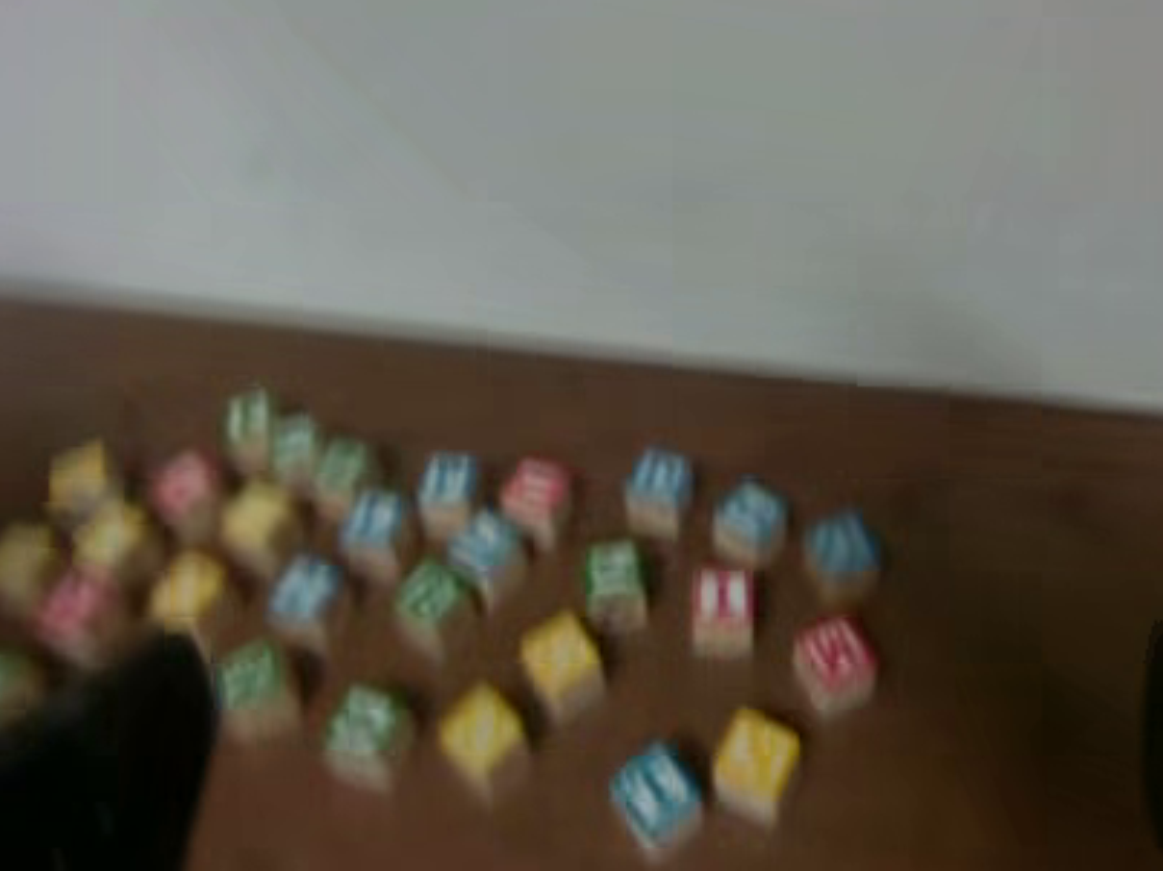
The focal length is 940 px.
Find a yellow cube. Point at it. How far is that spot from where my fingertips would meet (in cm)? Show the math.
Where the fingertips would meet: at (661, 690), depth ≈ 9.5 cm
Yellow cube: at (561, 656), depth ≈ 46.1 cm
Forward = object depth - fingertip depth = 46.1 - 9.5 = 36.6 cm
Right of the fingertips ≈ -5.0 cm
Down from the fingertips ≈ 11.8 cm
Distance = √(forward² + right² + down²) = √(36.6² + (-5.0)² + 11.8²) = 38.8 cm
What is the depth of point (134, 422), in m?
0.640
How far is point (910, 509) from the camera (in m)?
0.544
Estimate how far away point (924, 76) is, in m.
0.461
